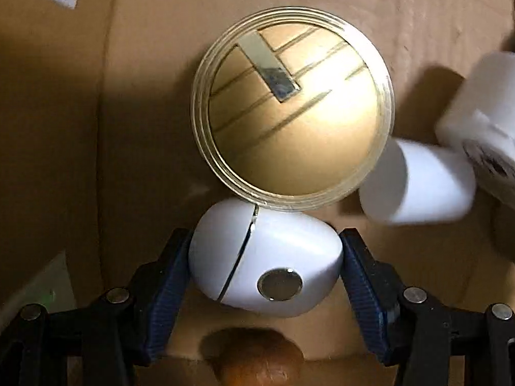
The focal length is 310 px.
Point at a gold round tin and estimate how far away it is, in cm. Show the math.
Pixel: (292, 107)
Endpoints: (228, 187), (355, 27)
Apparent size = sqrt((355 - 228)**2 + (187 - 27)**2) = 204 px
Actual size ~ 6.1 cm
Distance = focal length * actual size / apparent size = 310 * 6.1 / 204 = 9.3 cm
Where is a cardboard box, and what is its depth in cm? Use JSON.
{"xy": [7, 112], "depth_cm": 5.8}
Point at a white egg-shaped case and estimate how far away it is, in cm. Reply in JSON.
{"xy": [262, 265], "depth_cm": 9.6}
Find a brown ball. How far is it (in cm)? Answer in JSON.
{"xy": [262, 366], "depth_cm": 11.0}
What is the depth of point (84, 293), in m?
0.103
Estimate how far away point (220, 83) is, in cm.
8.7
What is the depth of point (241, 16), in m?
0.111
